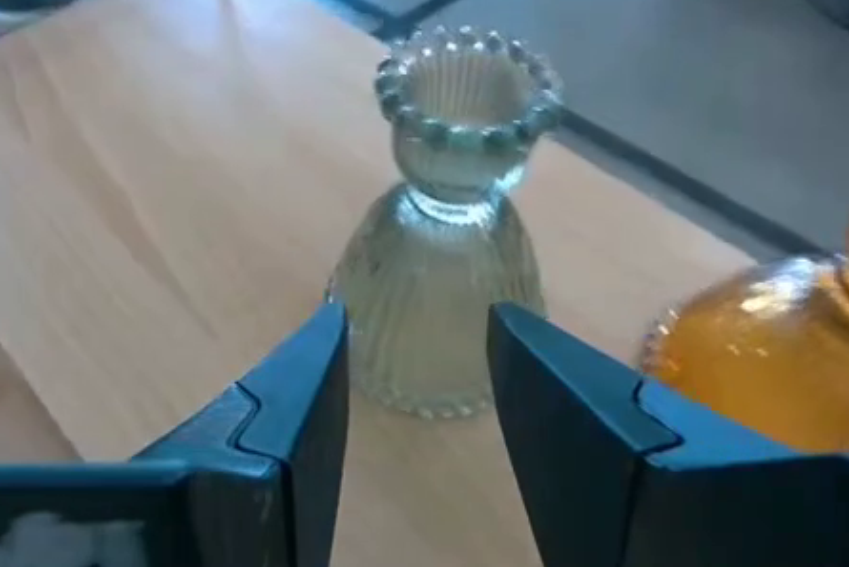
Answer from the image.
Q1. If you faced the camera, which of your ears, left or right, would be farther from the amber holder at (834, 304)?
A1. right

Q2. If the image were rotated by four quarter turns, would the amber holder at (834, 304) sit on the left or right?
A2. right

